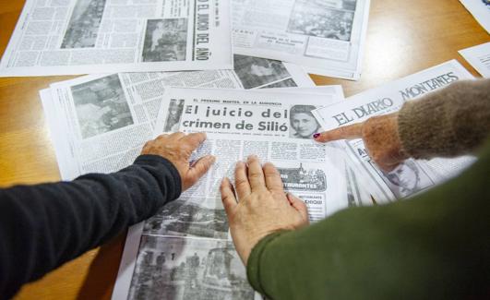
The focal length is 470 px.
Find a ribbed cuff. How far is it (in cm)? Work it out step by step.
Position in the image: (256, 261)
Edges: (251, 284), (270, 234)
Size in pixels = √((270 - 251)² + (284 - 234)²) = 53 px
Real size ≈ 8.0 cm
Depth = focal length × real size / size in pixels = 470 × 8.0 / 53 = 70.9 cm
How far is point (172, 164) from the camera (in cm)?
83.0
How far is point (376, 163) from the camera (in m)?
0.85
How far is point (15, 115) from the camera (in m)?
0.96
